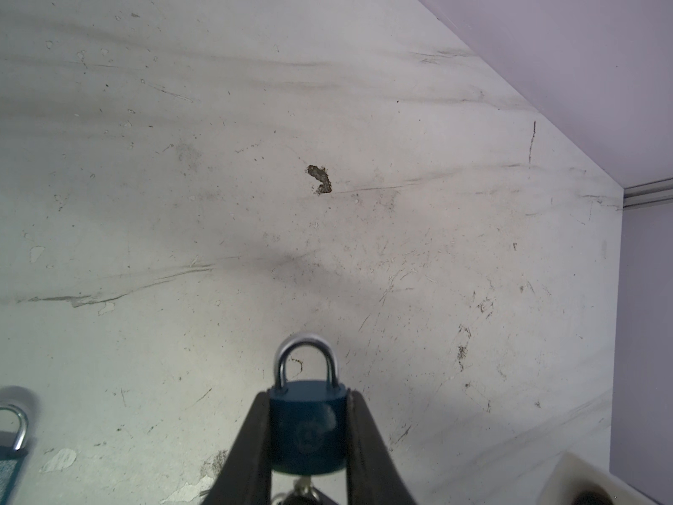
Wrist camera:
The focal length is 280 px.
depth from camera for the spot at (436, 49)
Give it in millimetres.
381 mm
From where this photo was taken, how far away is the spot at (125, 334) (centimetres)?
19.5 cm
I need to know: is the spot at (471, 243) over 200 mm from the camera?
yes
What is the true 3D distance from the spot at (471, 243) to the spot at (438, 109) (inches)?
6.5 in
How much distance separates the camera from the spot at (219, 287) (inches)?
9.0 in
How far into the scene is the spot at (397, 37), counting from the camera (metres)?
0.351 m
